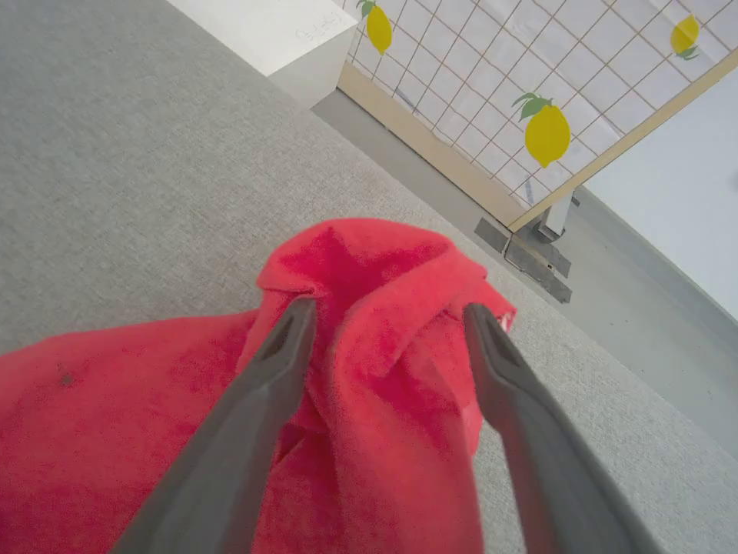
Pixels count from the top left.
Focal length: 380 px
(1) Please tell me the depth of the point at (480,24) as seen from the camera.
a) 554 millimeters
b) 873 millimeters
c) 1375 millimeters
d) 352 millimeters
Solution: a
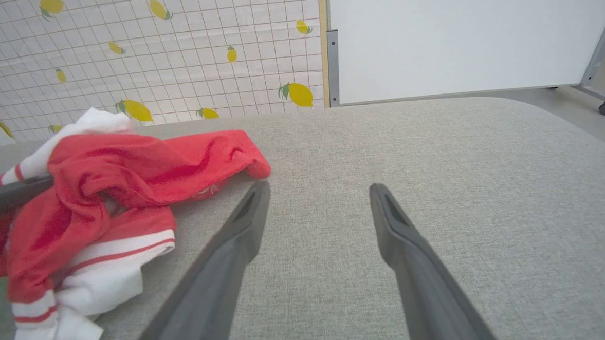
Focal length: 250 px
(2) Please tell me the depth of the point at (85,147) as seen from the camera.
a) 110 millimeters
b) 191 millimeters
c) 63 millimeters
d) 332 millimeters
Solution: b
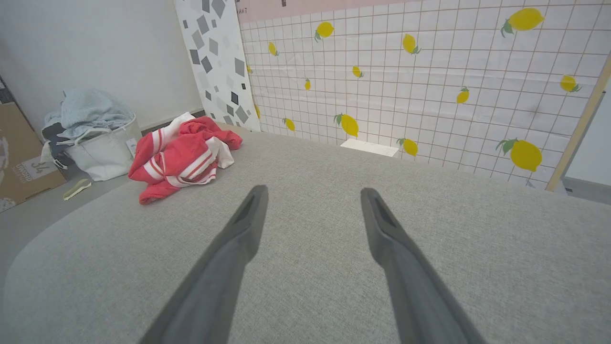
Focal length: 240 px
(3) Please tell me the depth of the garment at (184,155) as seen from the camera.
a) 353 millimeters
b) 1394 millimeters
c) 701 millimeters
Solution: a
